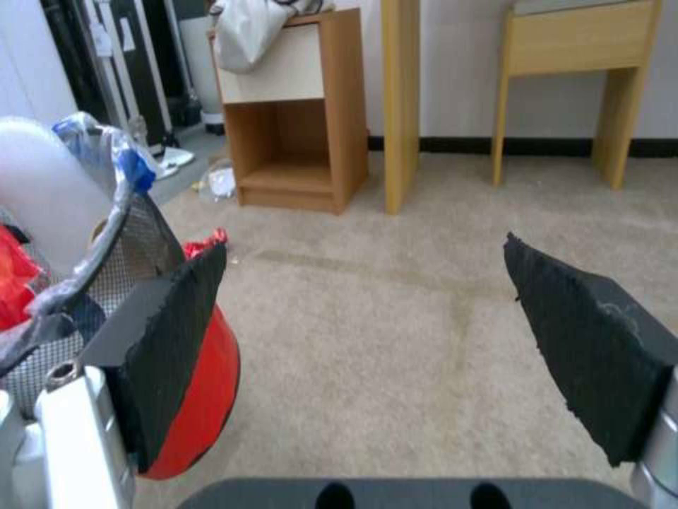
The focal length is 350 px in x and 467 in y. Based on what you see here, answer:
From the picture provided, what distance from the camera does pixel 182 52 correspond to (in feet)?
7.128

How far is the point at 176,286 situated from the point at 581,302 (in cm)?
10.6

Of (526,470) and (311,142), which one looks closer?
(526,470)

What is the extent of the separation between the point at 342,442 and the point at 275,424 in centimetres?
11.8

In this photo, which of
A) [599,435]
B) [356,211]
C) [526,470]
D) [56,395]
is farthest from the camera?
[356,211]

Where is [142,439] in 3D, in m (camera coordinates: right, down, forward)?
(-0.042, 0.030, 0.074)

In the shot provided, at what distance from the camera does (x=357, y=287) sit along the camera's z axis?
82.0 cm

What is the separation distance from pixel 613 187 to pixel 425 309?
0.704m

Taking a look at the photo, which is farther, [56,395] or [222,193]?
[222,193]

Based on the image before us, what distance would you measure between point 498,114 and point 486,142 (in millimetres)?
294

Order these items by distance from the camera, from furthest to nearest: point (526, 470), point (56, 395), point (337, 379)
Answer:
1. point (337, 379)
2. point (526, 470)
3. point (56, 395)

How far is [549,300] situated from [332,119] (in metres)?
0.965

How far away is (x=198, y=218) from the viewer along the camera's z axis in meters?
1.239

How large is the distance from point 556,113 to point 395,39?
669mm

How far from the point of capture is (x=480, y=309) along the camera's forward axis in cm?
71.0

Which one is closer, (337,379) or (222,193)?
(337,379)

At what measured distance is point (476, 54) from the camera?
1.209 meters

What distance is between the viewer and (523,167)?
117.9 centimetres

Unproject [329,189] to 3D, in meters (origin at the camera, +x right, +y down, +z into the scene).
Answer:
(-0.030, -0.156, 1.099)

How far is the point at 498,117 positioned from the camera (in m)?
1.027

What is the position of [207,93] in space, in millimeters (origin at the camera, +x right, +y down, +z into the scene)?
(-776, -715, 2031)

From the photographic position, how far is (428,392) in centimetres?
58.3

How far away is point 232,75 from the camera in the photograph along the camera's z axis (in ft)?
3.507
